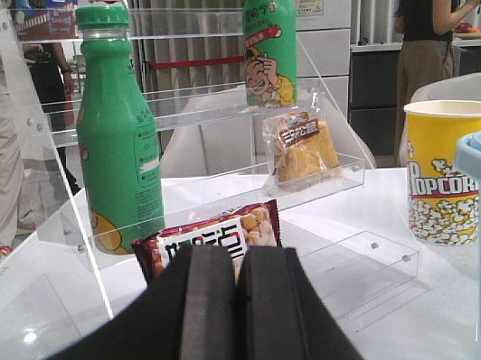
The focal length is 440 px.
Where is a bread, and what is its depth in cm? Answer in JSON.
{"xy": [302, 148], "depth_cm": 50.3}
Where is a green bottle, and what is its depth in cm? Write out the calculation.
Location: (119, 133)
Edges: (77, 124), (152, 113)
Apparent size = √((152 − 77)² + (124 − 113)²) = 76 px
Real size ≈ 6.1 cm
Distance from the camera = focal length × real size / apparent size = 440 × 6.1 / 76 = 35.3 cm
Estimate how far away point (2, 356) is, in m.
0.417
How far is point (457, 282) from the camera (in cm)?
50.0
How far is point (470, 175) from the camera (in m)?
0.329
